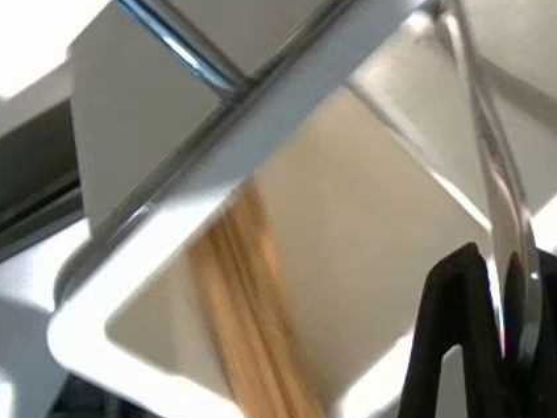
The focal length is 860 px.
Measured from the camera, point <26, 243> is 0.56 m away.
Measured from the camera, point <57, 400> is 0.60 m away.
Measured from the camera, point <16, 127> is 0.76 m away.
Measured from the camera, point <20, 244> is 0.56 m away.
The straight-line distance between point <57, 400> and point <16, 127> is 0.25 m.
